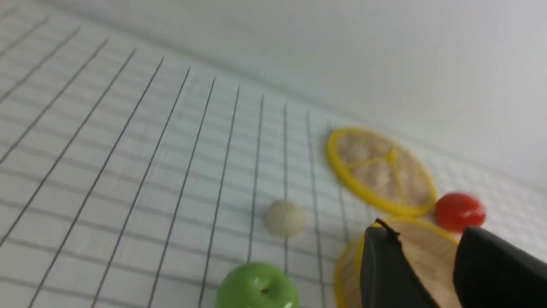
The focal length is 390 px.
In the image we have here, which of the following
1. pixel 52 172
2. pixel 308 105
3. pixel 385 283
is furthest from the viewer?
pixel 308 105

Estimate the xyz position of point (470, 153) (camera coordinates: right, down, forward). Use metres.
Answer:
(0.433, -0.011, 0.861)

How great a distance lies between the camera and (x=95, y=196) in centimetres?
41.7

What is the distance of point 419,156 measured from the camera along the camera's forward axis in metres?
0.769

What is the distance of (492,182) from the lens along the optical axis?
2.642 feet

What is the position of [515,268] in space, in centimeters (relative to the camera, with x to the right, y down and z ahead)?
(5.7, 2.6, 9.3)

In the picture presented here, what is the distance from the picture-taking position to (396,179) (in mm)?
636

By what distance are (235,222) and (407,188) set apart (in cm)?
31.2

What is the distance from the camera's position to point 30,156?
416 mm

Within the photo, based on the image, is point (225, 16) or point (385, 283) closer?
point (385, 283)

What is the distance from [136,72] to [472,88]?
2.036 feet

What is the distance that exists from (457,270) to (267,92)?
0.610 metres

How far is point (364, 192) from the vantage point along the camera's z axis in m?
0.593

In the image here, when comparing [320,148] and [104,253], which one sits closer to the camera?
[104,253]

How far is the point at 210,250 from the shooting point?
429 millimetres

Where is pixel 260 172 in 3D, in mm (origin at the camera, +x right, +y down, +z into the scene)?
(-22, 19, 548)

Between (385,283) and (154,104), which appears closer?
(385,283)

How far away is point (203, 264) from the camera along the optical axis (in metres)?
0.414

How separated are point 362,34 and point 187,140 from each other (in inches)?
14.60

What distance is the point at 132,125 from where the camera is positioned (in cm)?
50.8

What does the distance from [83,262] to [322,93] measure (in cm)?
54.0

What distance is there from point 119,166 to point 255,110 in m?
0.258

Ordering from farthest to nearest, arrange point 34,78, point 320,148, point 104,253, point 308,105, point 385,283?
point 308,105 > point 320,148 > point 34,78 > point 104,253 > point 385,283
